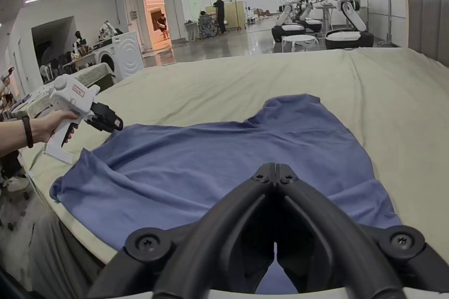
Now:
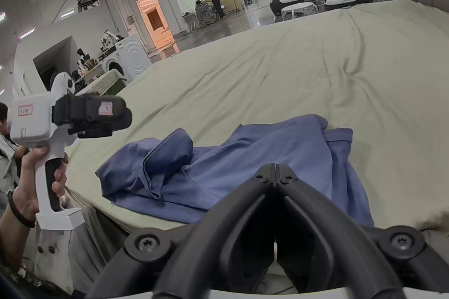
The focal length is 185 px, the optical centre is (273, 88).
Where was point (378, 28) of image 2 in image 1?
[380, 79]
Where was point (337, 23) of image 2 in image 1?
[338, 66]
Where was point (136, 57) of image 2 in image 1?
[129, 55]
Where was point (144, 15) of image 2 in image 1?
[148, 13]
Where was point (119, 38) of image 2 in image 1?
[118, 32]
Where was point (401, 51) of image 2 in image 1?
[402, 111]
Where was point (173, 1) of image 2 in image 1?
[179, 6]
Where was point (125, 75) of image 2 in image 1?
[115, 72]
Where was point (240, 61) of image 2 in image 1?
[231, 92]
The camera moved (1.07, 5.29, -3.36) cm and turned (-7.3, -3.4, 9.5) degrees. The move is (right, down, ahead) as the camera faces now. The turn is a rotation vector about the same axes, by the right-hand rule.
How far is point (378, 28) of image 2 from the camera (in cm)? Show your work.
Match in image 1: (380, 79)
Lens distortion: too large to triangulate
Depth by eye ≈ 58.7 cm
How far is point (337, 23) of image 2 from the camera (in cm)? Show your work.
Match in image 1: (338, 66)
Lens distortion: too large to triangulate
Depth by eye ≈ 76.2 cm
